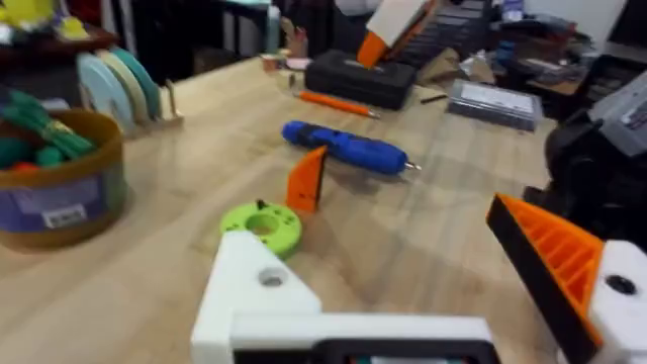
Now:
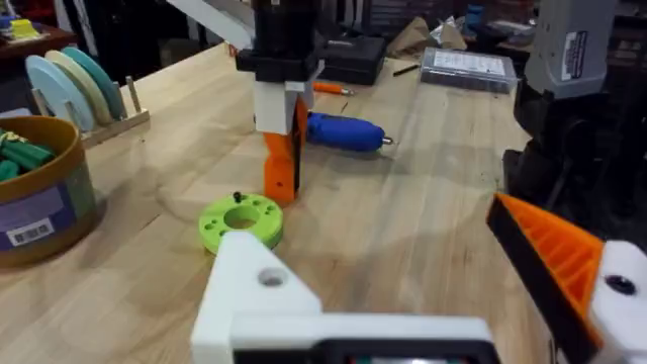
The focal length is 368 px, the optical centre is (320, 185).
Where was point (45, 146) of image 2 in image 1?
[90, 138]
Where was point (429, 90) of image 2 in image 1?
[454, 121]
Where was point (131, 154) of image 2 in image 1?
[163, 153]
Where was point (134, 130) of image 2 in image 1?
[168, 132]
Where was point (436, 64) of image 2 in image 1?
[463, 95]
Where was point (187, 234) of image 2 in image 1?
[208, 234]
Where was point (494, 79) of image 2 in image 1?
[521, 116]
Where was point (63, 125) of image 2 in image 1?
[107, 121]
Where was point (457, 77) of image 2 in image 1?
[483, 110]
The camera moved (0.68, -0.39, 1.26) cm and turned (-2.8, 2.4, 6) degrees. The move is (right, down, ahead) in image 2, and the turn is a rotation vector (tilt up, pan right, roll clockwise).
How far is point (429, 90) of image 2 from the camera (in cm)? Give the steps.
Same point in image 1: (454, 121)
Lens distortion: small
Without the rotation = (454, 121) rotated by (2.8, -2.4, -6) degrees = (430, 90)
Shift in x = 430 - 429 = 1 px, too small to triangulate
Depth by eye ≈ 77.4 cm
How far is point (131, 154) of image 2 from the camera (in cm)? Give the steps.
Same point in image 1: (163, 153)
Lens distortion: small
Without the rotation = (163, 153) rotated by (2.8, -2.4, -6) degrees = (140, 152)
Shift in x = 140 - 131 = 9 px, too small to triangulate
Depth by eye ≈ 52.3 cm
